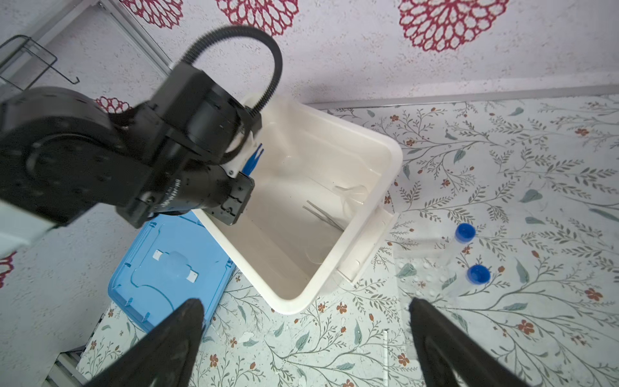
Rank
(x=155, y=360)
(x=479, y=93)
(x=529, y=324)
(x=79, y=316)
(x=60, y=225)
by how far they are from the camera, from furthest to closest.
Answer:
(x=79, y=316) → (x=479, y=93) → (x=529, y=324) → (x=60, y=225) → (x=155, y=360)

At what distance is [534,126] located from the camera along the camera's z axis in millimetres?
391

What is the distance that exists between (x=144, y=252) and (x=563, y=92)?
3.212 feet

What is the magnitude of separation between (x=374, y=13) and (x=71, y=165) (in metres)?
0.497

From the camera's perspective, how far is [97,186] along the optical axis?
14.1 cm

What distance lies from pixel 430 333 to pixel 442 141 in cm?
44.4

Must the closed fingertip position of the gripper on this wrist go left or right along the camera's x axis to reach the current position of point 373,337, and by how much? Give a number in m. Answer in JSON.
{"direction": "right", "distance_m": 0.102}

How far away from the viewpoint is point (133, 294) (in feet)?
1.697

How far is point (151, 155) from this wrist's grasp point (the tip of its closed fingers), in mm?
159

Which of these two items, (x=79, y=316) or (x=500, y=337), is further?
(x=79, y=316)

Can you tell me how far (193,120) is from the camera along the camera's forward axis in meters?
0.181

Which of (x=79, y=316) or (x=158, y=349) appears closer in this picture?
(x=158, y=349)

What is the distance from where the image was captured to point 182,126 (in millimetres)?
179

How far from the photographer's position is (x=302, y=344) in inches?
14.22

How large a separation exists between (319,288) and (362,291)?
6.82 inches

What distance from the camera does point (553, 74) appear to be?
418mm

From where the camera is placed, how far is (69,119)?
12.3 cm

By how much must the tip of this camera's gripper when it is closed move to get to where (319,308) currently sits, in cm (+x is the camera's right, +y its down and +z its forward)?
(2.1, 14.5, 28.3)

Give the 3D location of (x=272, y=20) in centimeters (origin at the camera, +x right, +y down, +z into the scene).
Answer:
(-7.8, -34.8, 47.9)

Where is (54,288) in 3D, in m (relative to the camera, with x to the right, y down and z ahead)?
(-0.588, 0.218, 0.502)

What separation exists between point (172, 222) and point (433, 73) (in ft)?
2.378

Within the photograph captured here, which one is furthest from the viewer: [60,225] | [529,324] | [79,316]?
[79,316]

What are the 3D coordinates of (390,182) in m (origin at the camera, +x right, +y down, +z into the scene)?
(0.097, -0.007, 0.252)

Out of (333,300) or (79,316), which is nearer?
(333,300)

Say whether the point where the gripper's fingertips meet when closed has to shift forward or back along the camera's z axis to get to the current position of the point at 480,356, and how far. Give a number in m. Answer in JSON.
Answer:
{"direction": "back", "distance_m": 0.031}

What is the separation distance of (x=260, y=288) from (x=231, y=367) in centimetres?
24.5

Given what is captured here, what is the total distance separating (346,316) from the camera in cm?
35.8
